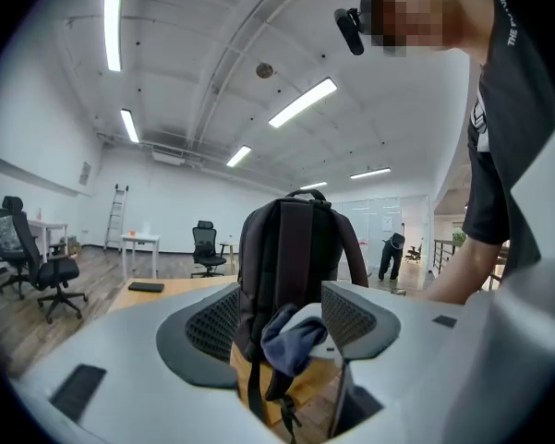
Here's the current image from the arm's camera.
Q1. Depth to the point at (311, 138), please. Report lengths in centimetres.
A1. 357.2 cm.

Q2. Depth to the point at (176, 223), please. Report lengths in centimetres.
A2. 385.7 cm.

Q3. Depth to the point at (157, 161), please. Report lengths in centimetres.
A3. 341.4 cm.

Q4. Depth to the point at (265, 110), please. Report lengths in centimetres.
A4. 263.2 cm.

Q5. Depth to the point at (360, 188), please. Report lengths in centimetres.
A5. 488.9 cm.

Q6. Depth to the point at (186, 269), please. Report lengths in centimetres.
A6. 290.3 cm.

